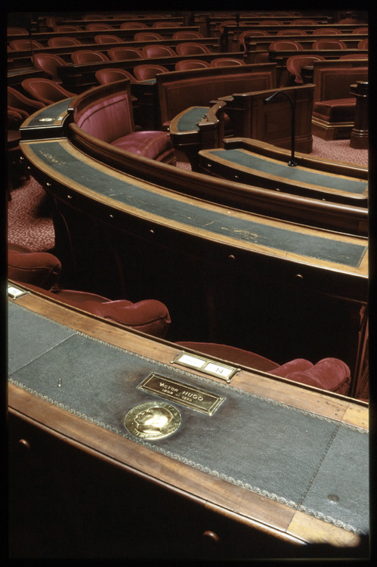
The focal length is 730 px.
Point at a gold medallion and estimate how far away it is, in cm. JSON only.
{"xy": [152, 420], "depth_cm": 144.6}
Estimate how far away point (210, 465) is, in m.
1.338
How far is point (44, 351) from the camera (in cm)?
165.2
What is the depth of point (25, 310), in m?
1.813
